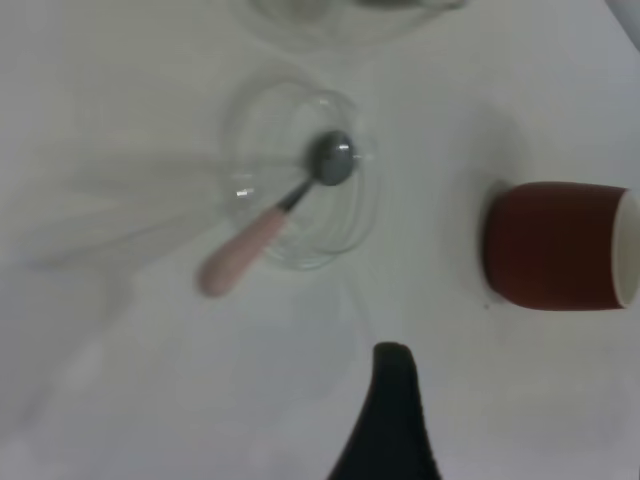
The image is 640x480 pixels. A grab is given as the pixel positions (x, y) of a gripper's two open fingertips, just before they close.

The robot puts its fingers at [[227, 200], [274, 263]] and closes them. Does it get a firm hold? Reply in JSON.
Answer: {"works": true}

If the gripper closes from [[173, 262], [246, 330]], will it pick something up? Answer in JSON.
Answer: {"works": false, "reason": "slips"}

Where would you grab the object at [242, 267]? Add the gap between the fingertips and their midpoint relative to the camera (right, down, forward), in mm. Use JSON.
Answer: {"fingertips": [[220, 216], [267, 274]], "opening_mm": 37, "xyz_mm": [-35, 0, 264]}

